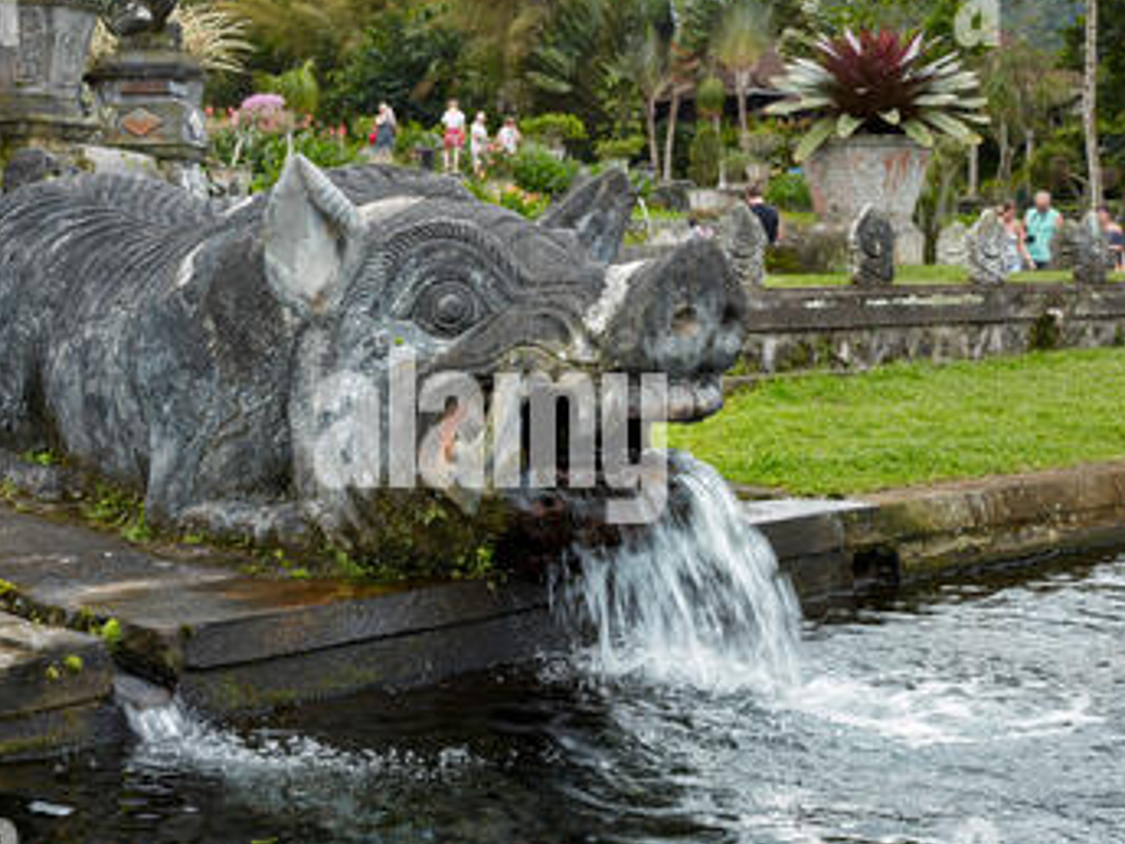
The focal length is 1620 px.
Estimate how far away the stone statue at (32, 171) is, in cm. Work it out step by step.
Edge pixels: (1, 185), (64, 165)
Physical span ≈ 30.8 cm
Apparent span = √((64 − 1)² + (185 − 165)²) = 66 px
Depth = focal length × physical span / apparent span = 1620 × 30.8 / 66 = 756.0 cm
